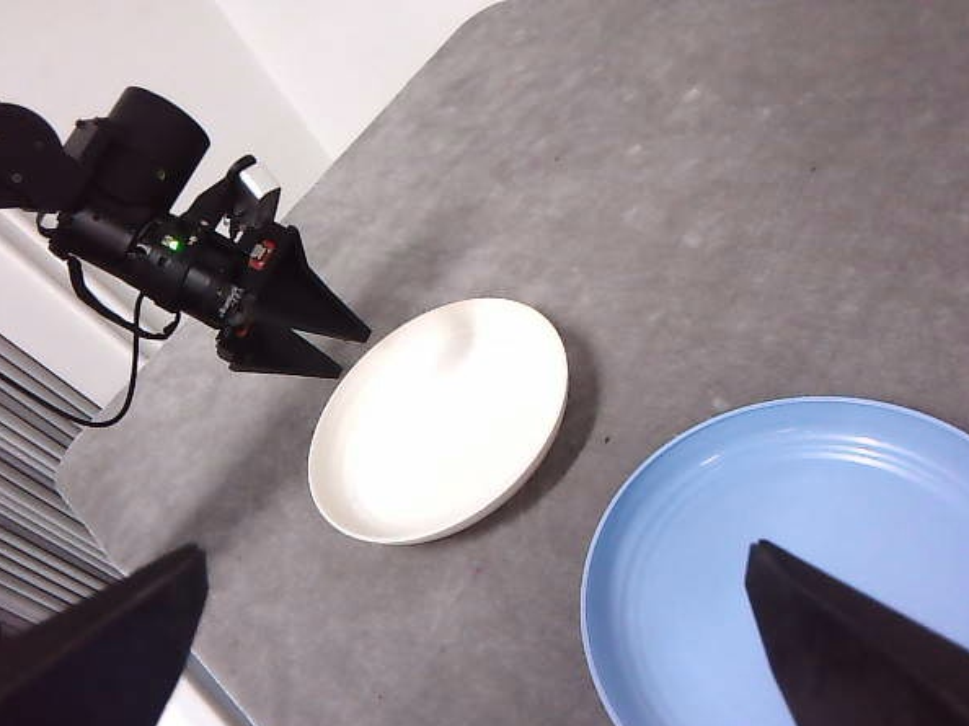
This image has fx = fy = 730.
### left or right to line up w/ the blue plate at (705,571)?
right

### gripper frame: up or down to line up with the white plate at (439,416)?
down

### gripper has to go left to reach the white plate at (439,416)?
yep

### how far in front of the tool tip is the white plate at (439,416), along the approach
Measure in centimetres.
36.8cm

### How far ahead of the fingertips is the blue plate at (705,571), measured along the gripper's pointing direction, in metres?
0.196m

